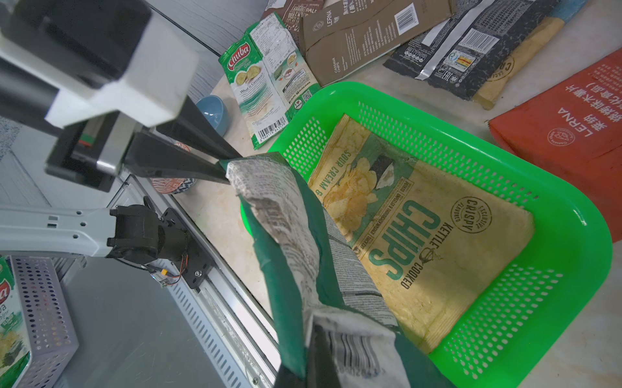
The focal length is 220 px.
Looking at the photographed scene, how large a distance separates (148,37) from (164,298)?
0.529 m

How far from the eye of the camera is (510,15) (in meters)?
0.310

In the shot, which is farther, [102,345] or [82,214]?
[102,345]

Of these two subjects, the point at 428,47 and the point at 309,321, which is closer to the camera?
the point at 309,321

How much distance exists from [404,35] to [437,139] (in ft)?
0.731

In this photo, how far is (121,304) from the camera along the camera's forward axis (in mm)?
512

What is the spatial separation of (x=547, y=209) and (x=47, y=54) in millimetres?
370

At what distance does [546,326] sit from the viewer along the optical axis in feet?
0.639

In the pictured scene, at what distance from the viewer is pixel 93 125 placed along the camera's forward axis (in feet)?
0.409

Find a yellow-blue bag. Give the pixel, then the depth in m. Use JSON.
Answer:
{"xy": [518, 63], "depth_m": 0.306}

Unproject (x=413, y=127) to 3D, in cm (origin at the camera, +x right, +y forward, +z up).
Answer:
(14.1, 28.8, 9.7)

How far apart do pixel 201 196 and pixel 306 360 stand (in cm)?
50.6

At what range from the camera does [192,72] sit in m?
0.088

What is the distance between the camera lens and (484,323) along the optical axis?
0.811 ft

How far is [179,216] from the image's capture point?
50.3 cm

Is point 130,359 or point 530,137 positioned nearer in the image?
point 530,137

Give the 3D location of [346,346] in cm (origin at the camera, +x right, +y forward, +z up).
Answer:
(1.5, 8.3, -5.0)

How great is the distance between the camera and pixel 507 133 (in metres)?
0.301
